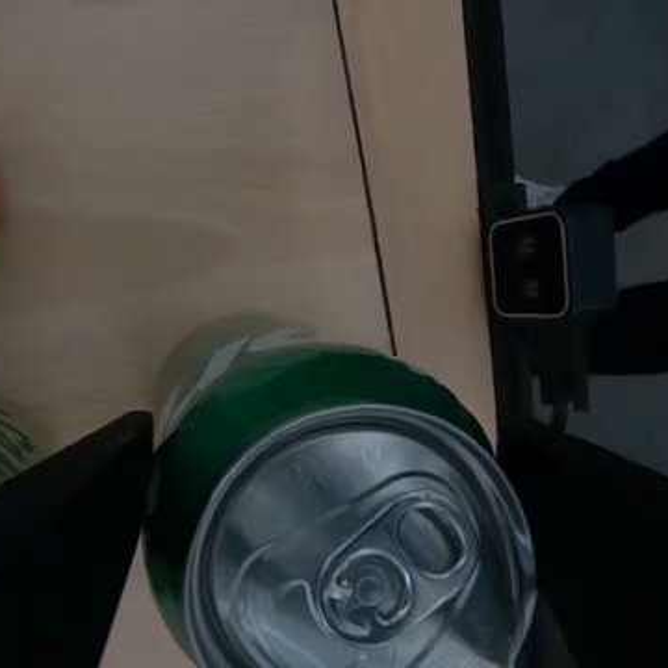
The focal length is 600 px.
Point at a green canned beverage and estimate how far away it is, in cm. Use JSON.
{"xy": [338, 539], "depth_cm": 9.0}
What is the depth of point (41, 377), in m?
0.197
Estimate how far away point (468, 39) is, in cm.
27.3
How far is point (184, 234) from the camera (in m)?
0.207
